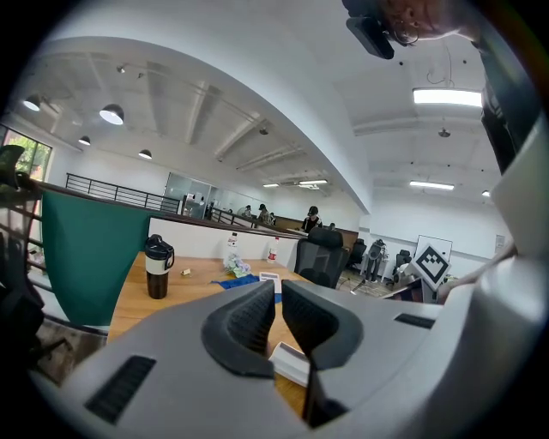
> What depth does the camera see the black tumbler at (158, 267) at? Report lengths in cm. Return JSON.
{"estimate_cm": 29.6}
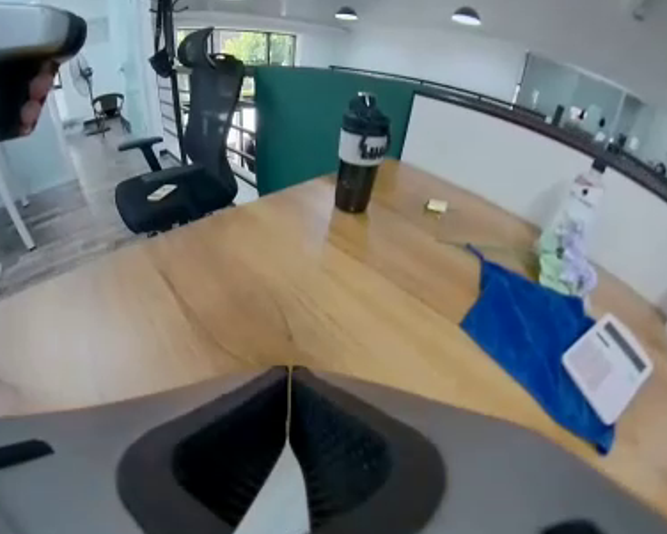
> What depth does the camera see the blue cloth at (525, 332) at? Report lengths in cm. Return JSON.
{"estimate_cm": 33.6}
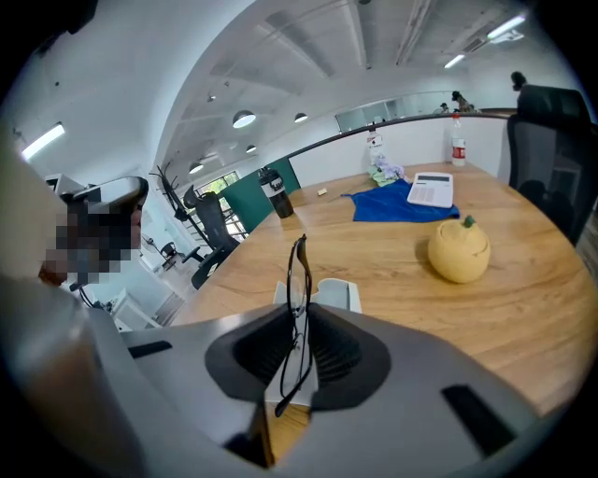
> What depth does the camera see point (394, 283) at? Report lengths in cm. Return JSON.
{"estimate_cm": 18.6}
